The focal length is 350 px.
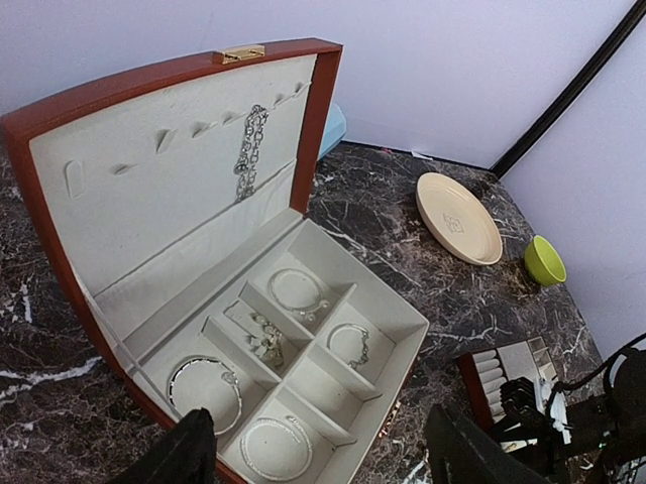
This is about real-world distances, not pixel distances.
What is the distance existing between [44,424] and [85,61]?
1.311 feet

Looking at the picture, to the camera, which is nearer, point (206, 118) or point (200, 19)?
point (206, 118)

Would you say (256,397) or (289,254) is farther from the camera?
(289,254)

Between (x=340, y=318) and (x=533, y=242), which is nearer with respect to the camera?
(x=340, y=318)

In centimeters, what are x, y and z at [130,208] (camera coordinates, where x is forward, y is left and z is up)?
(16.4, 9.7, 1.8)

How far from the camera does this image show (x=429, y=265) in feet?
1.598

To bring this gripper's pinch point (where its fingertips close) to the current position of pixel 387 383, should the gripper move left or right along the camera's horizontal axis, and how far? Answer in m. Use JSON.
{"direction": "right", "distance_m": 0.066}

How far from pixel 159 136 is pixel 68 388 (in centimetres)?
21.4

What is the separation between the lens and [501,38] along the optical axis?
19.80 inches

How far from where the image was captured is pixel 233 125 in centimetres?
20.6

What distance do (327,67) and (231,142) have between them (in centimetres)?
10.3

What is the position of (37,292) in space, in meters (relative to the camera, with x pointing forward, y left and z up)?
(0.240, 0.248, -0.044)

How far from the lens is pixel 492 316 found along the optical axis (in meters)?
0.483

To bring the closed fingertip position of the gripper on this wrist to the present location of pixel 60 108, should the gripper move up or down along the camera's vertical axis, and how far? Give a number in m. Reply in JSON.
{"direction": "up", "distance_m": 0.102}

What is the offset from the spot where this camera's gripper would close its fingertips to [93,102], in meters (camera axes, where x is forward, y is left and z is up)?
(0.010, 0.084, 0.106)

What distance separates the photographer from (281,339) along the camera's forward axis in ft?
1.032

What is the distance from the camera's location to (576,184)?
2.315 ft

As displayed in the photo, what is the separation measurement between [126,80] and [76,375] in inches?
9.16

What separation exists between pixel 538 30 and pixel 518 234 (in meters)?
0.450

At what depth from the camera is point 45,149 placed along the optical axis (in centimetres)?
10.2

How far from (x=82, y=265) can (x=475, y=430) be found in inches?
7.09

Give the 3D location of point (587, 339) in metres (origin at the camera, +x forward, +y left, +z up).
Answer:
(0.597, -0.623, -0.219)

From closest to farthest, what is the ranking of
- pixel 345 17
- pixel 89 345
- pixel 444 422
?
pixel 444 422 → pixel 89 345 → pixel 345 17

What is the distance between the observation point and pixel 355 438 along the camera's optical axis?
254 millimetres

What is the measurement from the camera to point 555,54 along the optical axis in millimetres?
569

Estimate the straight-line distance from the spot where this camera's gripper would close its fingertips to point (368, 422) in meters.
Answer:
0.201

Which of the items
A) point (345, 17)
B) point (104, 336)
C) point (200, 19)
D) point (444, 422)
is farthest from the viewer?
point (345, 17)
